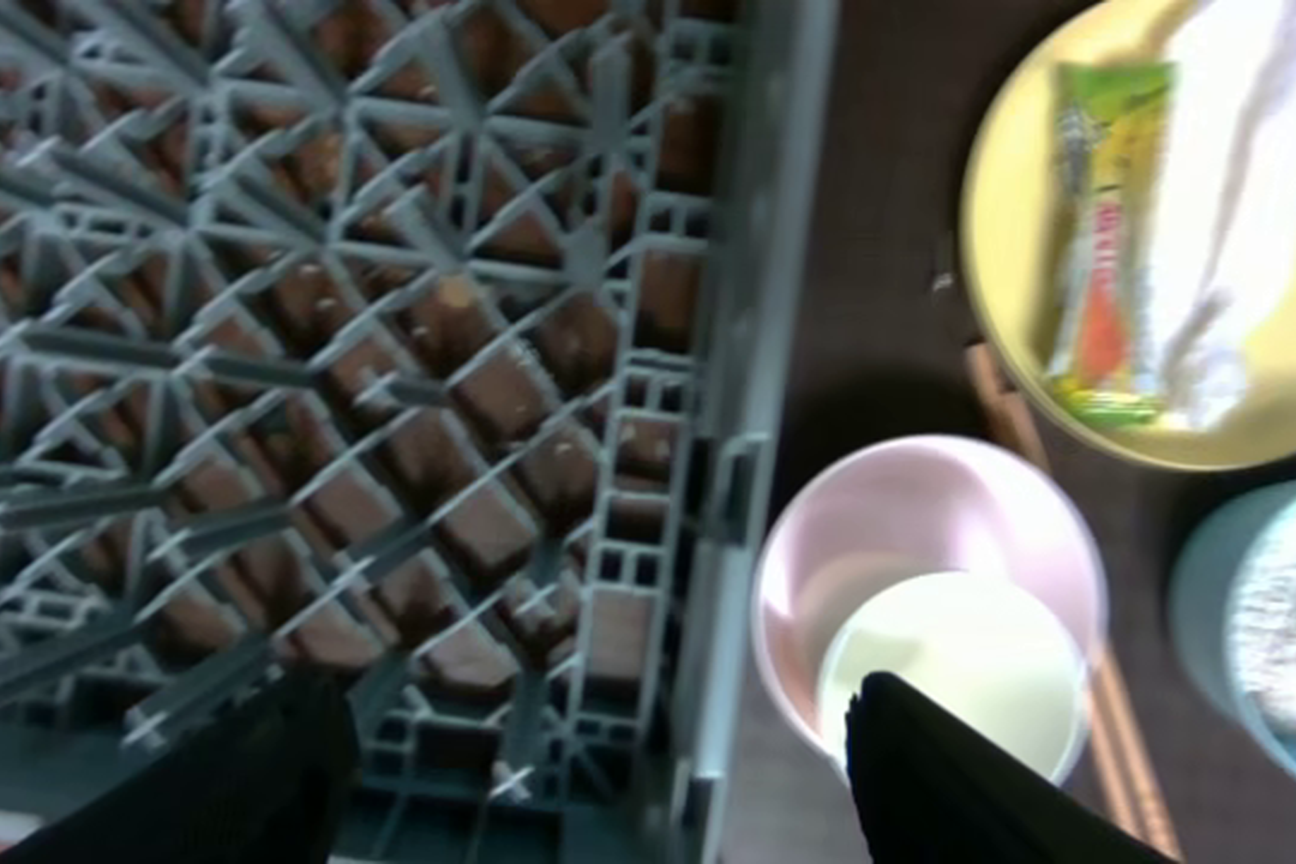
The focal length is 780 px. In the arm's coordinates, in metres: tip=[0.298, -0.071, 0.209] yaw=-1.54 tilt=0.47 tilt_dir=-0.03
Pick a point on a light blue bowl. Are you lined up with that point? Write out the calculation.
Light blue bowl: at (1230, 538)
Going straight down, the gripper lands at: (580, 527)
Gap right in the image ≈ 0.242 m
Gap up in the image ≈ -0.001 m
Image right, in the arm's axes = (cos(yaw), sin(yaw)) = (cos(-1.54), sin(-1.54)) = (0.031, -1.000)
Image up, in the arm's axes = (-sin(yaw), cos(yaw)) = (1.000, 0.031)
Move = gap right × image right + gap up × image up = 0.242 × (0.031, -1.000) + (-0.001) × (1.000, 0.031) = (0.007, -0.242) m
Goal = tip + move = (0.298, -0.071) + (0.007, -0.242) = (0.305, -0.313) m
Length of the move = √(0.007² + (-0.242)²) = 0.242 m
Lined up (within 0.02 m)? 0.242 ≥ 0.02, so no
